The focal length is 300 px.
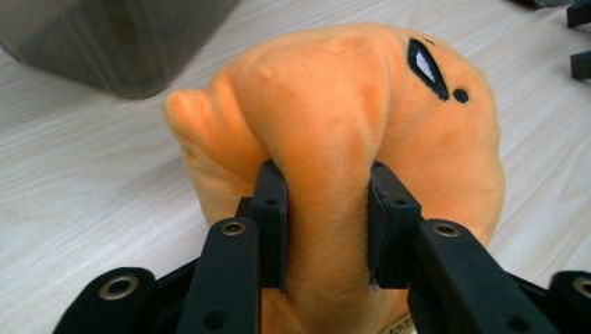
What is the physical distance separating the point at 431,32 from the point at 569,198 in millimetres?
180

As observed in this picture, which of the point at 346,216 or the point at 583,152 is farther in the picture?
the point at 583,152

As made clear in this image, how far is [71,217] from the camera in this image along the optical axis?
16.5cm

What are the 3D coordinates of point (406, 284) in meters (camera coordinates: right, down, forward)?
(0.028, 0.030, 0.077)

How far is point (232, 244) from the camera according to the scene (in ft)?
0.212

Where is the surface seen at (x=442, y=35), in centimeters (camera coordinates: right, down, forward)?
(14.0, -12.5, 28.6)

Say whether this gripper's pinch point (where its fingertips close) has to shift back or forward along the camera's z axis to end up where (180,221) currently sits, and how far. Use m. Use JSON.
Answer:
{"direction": "forward", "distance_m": 0.056}

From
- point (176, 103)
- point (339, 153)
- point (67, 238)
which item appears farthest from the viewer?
point (67, 238)

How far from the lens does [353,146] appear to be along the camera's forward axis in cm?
8.5

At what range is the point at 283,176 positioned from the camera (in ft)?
0.298

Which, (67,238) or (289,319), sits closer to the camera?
(289,319)

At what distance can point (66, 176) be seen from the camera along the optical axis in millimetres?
177

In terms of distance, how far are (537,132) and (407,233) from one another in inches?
8.97

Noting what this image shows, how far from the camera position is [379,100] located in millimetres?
92

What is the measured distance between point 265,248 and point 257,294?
24mm

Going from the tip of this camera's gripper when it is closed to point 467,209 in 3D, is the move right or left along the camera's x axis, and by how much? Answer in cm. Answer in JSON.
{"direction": "right", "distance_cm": 5.0}

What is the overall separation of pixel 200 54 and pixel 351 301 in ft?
0.735

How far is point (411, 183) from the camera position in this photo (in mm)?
104

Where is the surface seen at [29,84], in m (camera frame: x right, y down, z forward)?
(-0.187, -0.058, 0.211)

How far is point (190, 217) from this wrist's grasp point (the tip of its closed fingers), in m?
0.093

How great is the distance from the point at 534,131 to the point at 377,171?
214mm

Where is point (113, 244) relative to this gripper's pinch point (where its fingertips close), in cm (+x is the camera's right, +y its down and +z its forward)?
(-10.6, 3.4, 4.6)

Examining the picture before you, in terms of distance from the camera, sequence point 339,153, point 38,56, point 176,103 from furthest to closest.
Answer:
point 38,56 > point 176,103 > point 339,153

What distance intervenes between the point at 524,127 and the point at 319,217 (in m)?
0.231

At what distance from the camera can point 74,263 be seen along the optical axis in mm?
153

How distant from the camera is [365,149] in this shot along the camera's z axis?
8.7 centimetres

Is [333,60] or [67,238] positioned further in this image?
[67,238]
